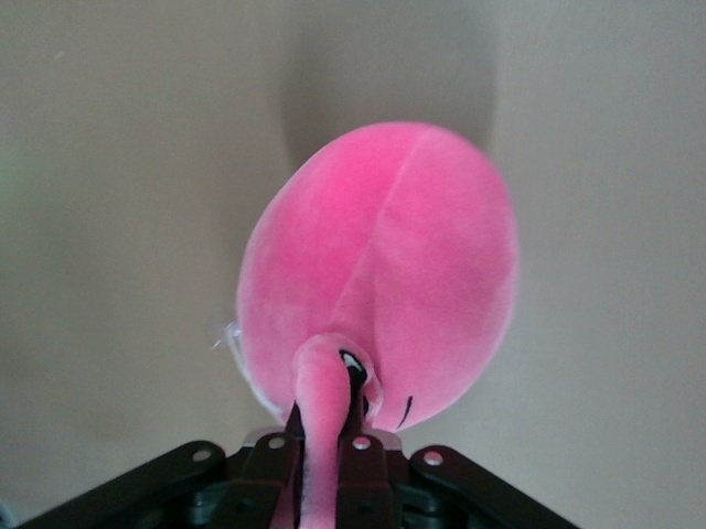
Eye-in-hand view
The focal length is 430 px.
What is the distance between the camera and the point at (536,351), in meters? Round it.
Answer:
0.38 meters
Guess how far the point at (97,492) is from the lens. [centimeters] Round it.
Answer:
10 centimeters
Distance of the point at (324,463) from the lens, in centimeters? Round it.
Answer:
12 centimeters
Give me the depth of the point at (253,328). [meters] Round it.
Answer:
0.17 meters
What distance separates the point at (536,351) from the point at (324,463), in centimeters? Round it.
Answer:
32 centimeters
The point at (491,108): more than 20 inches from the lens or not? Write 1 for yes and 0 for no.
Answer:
0
